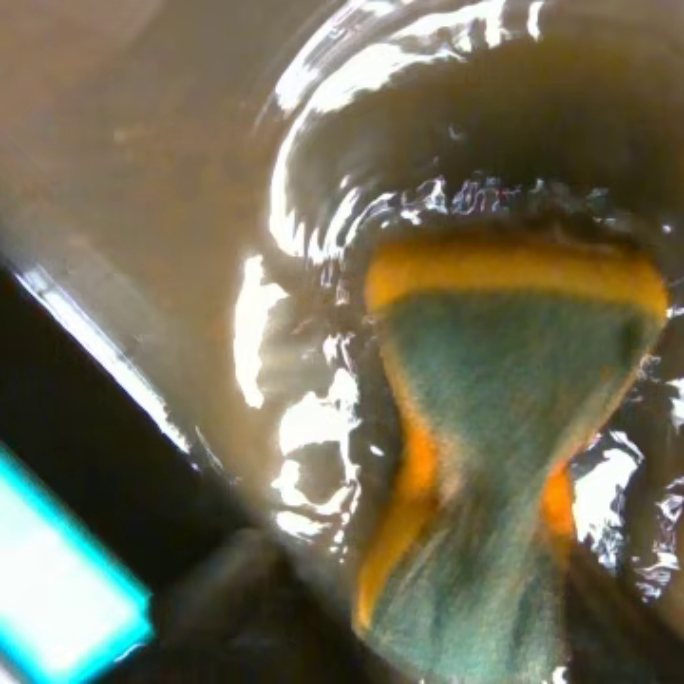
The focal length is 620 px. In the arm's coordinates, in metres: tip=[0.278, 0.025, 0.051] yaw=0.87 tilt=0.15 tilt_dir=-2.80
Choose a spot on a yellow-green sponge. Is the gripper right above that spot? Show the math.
Yellow-green sponge: pixel (504, 411)
Where the gripper would land: (429, 473)
Gap right in the image ≈ 0.013 m
Gap up in the image ≈ 0.017 m
Image right, in the arm's axes = (cos(yaw), sin(yaw)) = (cos(0.87), sin(0.87)) = (0.645, 0.764)
Image up, in the arm's axes = (-sin(yaw), cos(yaw)) = (-0.764, 0.645)
Move = gap right * image right + gap up * image up = 0.013 * (0.645, 0.764) + 0.017 * (-0.764, 0.645) = (-0.005, 0.021) m
Goal = tip + move = (0.278, 0.025) + (-0.005, 0.021) = (0.273, 0.046) m
Distance to move = sqrt((-0.005)^2 + 0.021^2) = 0.022 m
Lined up (within 0.02 m)? 0.022 >= 0.02, so no
